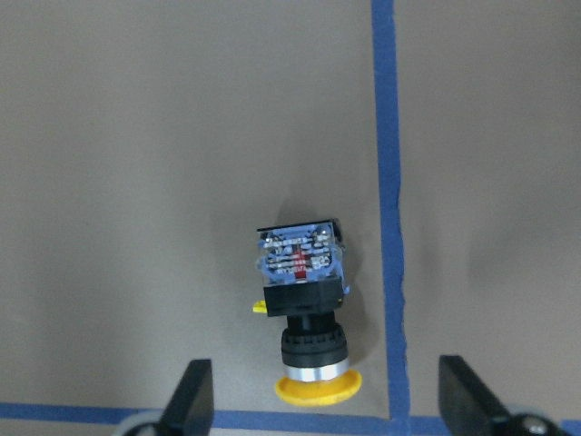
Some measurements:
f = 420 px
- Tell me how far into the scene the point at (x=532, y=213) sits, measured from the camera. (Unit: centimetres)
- The point at (x=532, y=213) sits about 18.3 cm away.
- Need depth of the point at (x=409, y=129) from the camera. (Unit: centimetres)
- Roughly 18.9 cm.
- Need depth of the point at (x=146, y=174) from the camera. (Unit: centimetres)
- 21.4 cm, roughly.
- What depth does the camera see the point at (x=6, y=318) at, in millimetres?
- 237 mm or so.
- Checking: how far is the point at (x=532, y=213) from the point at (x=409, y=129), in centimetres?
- Just about 6.4 cm.
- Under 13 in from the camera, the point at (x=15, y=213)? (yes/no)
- yes
